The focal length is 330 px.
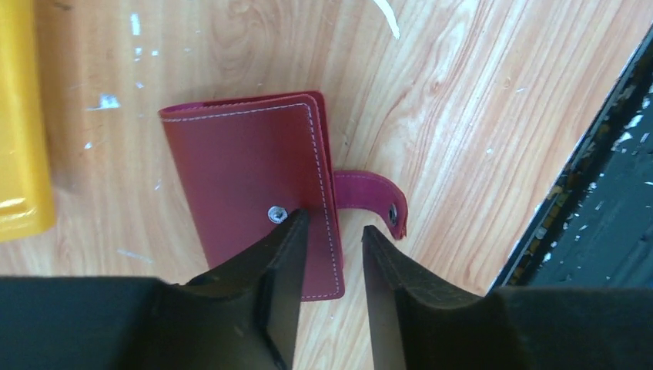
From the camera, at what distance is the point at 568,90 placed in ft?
0.474

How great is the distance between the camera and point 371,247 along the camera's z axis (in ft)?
0.380

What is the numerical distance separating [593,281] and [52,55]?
0.991 ft

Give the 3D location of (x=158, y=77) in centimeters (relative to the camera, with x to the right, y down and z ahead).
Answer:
(-8.2, -5.2, 15.5)

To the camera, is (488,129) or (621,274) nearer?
(488,129)

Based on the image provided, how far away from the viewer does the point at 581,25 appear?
134 mm

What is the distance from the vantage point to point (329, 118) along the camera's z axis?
0.515ft

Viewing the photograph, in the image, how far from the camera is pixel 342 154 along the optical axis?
16.4cm

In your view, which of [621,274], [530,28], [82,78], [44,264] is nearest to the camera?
[530,28]

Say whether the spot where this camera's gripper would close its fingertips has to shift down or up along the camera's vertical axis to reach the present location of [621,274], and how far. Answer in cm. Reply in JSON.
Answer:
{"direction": "down", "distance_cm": 2.9}

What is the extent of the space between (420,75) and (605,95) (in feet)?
0.269

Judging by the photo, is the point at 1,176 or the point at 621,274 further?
the point at 621,274

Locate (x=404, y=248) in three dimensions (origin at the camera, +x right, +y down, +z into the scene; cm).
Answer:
(4.0, 3.4, 18.6)

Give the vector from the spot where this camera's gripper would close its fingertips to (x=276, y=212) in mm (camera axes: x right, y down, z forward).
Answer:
(-25, -8, 0)

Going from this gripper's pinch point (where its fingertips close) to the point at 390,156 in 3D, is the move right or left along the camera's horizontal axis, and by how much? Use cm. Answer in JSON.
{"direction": "right", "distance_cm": 2.9}

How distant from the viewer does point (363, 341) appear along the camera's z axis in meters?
0.219

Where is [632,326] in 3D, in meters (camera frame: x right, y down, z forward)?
(0.029, 0.013, 0.032)

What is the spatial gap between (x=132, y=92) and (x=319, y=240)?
0.114m

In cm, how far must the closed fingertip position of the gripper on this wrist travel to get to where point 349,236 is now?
3.8

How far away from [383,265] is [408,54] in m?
0.095

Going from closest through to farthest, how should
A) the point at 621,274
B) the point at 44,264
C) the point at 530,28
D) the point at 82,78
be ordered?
the point at 530,28
the point at 82,78
the point at 621,274
the point at 44,264

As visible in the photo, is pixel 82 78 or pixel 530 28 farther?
pixel 82 78

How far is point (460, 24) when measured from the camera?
0.449 ft

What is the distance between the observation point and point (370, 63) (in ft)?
0.478

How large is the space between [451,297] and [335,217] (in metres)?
0.085

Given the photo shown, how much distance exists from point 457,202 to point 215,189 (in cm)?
11.8

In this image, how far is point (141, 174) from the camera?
0.177 meters
